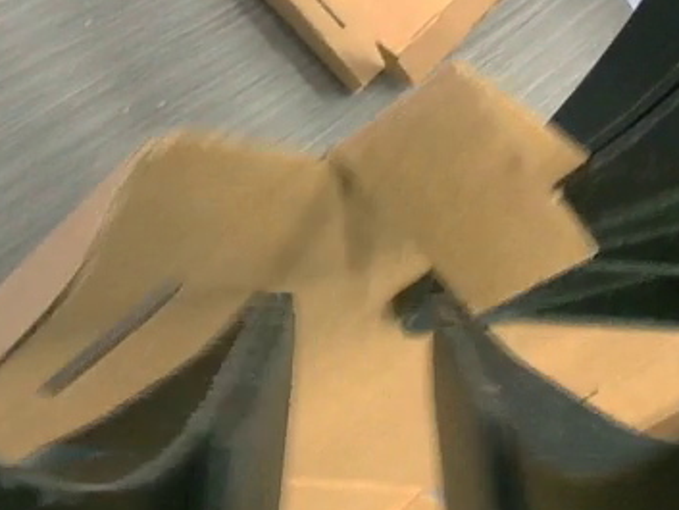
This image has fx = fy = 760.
<question>For this image, determine the depth of pixel (483, 68).
A. 98.1 cm
B. 168.7 cm
C. 57.1 cm</question>
<answer>C</answer>
<question>If you stretched a string from pixel (358, 457) straight to pixel (74, 501), how long would it be?
A. 32.9 cm
B. 22.2 cm</question>
<answer>B</answer>
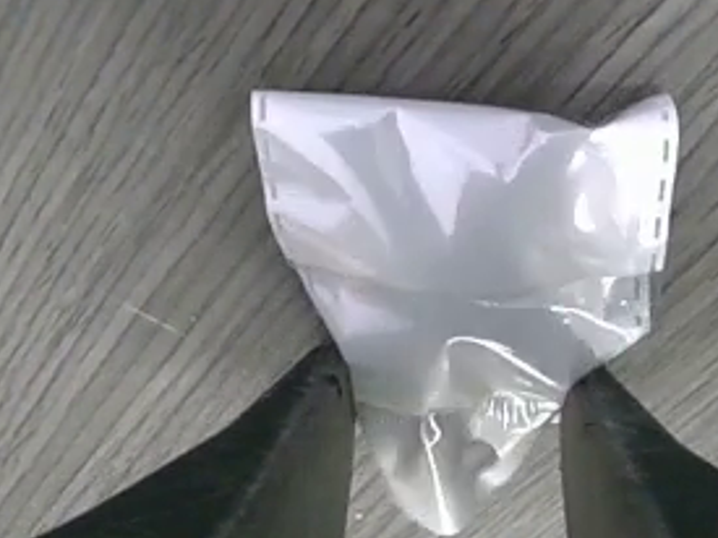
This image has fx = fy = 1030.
<question>For this image, determine the depth of pixel (306, 150).
A. 12.6 cm
B. 18.4 cm</question>
<answer>A</answer>
<question>If you stretched a string from pixel (364, 231) straight to pixel (197, 484), how long would it be?
A. 35.0 cm
B. 17.5 cm
C. 8.8 cm
D. 4.4 cm</question>
<answer>D</answer>
